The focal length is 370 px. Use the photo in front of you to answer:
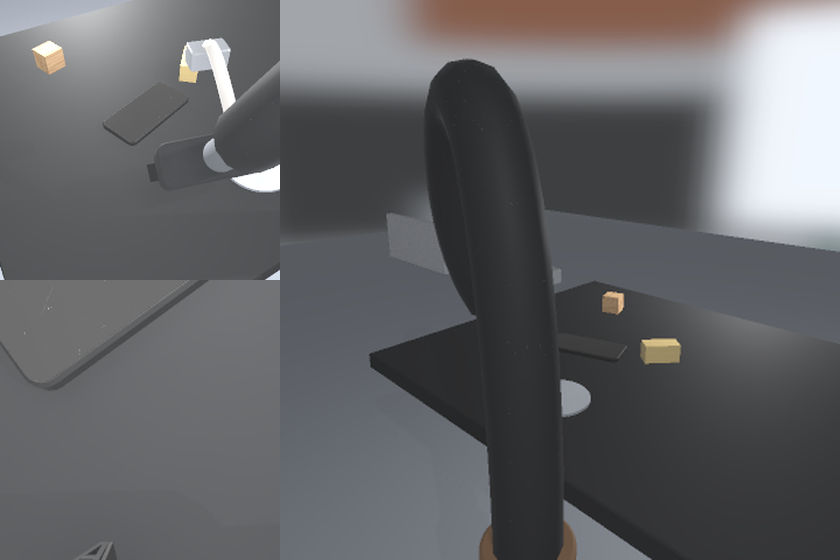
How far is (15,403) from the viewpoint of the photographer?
179 millimetres

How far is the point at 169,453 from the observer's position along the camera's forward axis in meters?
0.159

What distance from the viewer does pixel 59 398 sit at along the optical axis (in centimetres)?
17.5

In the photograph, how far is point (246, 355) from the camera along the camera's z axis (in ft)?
0.516

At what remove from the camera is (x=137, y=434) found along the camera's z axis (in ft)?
0.537

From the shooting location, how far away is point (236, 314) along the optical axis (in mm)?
161
